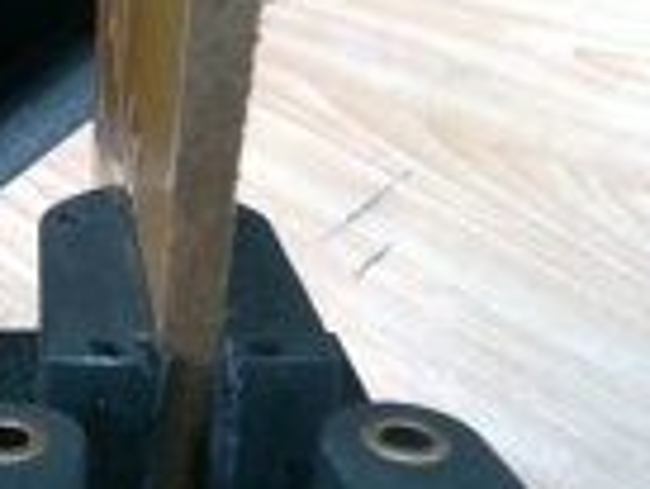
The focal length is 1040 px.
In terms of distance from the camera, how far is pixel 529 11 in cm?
42.6

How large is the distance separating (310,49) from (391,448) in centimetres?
38.2

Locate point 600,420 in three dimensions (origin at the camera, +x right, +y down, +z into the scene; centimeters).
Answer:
(6.7, 4.4, 29.0)

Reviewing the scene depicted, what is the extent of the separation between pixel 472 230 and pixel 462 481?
28.0 centimetres

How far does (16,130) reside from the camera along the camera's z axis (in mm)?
1584

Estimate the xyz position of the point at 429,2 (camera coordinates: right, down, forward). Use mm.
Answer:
(41, -101, 449)

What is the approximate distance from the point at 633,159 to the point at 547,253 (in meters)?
0.05

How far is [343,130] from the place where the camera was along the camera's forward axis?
40.1cm

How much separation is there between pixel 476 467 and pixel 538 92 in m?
0.33

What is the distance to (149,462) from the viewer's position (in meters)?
0.08

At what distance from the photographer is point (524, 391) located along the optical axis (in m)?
0.30

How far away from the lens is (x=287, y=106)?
0.42m

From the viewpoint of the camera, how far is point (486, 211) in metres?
0.35

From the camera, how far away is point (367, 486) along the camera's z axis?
0.229 ft

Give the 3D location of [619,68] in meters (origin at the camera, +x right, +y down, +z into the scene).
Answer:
(0.097, -0.061, 0.389)

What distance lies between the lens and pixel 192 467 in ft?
0.27
